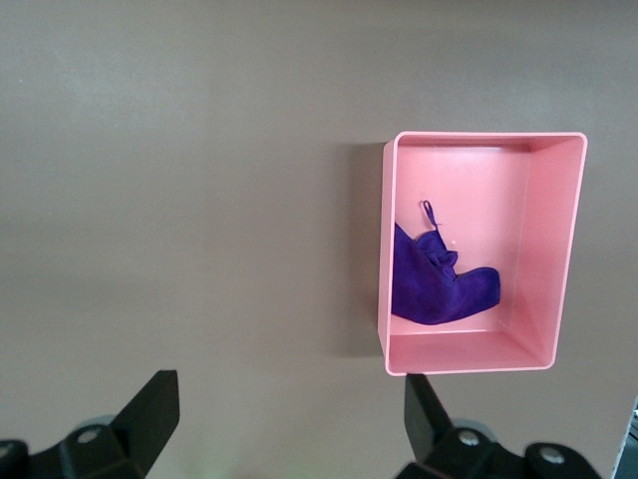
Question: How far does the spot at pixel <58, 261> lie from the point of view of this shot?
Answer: 56.8cm

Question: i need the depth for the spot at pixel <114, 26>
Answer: 50.2cm

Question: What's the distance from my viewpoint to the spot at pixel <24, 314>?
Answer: 58.3cm

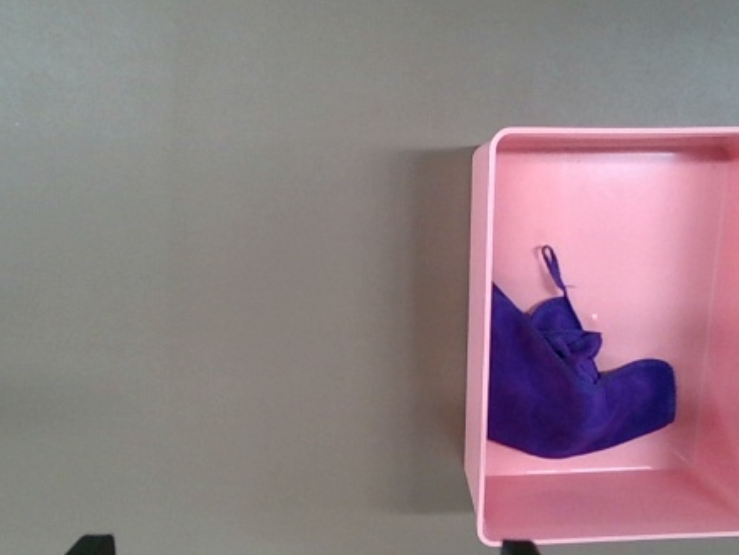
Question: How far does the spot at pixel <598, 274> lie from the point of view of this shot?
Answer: 58.4cm

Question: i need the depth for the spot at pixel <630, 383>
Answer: 58.5cm

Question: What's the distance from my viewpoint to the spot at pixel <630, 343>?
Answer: 59.7cm

